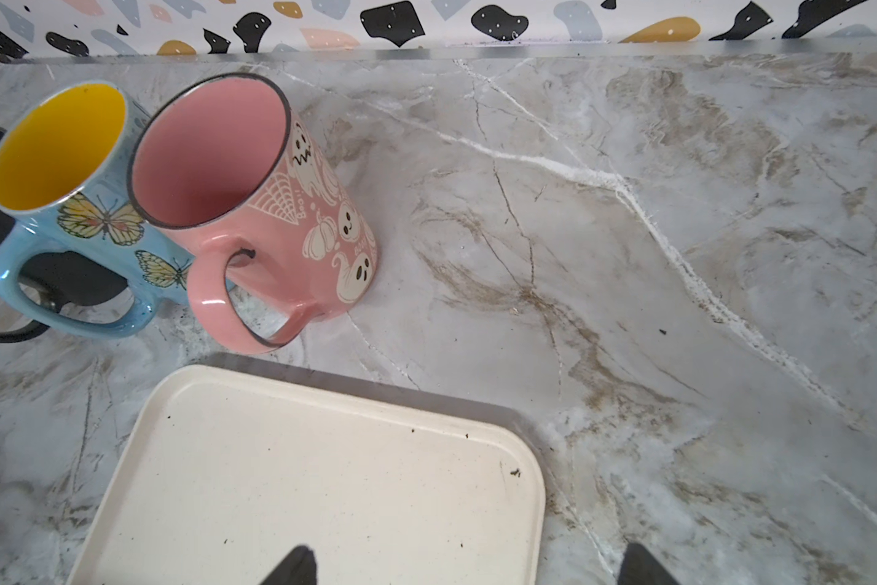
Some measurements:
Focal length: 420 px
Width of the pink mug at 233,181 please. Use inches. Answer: 3.1 in.
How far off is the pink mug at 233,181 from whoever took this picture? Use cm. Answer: 24.8 cm.
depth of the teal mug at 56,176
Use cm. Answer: 25.2 cm.
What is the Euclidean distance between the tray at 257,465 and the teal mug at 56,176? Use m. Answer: 0.205 m.
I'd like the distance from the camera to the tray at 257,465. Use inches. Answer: 10.4 in.
